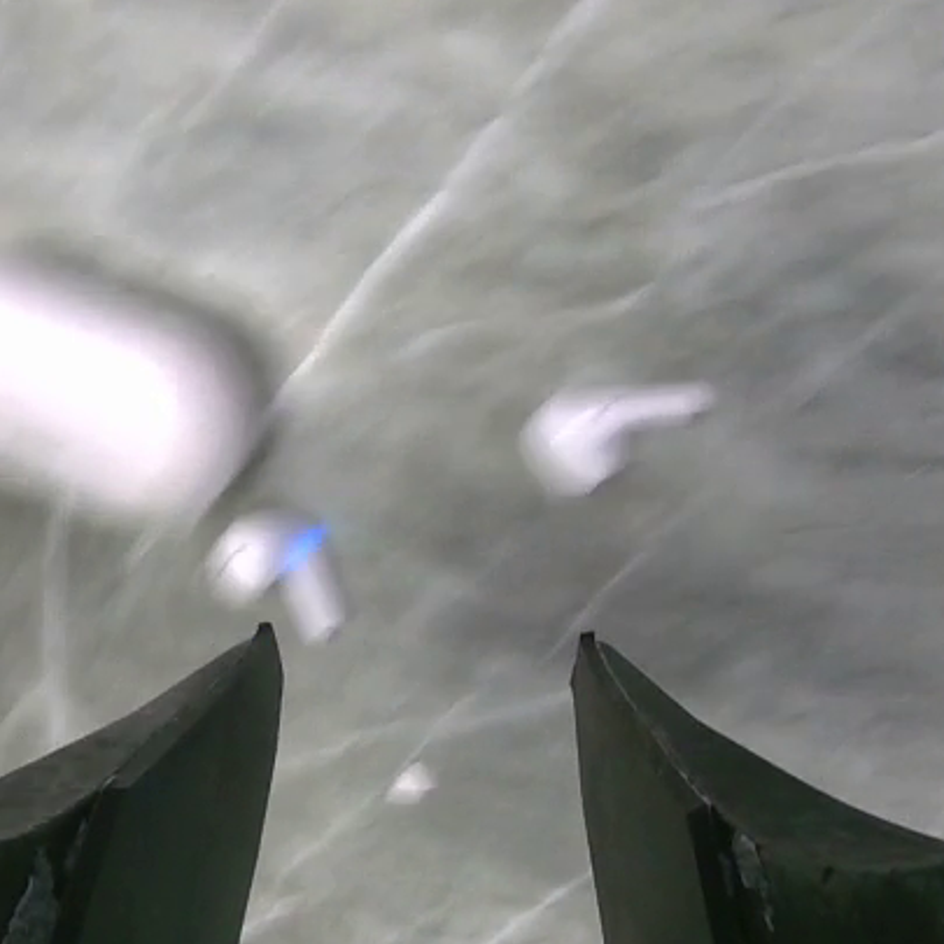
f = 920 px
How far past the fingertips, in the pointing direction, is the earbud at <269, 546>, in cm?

The earbud at <269, 546> is 3.6 cm ahead.

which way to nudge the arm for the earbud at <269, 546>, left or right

Left for the earbud at <269, 546>.

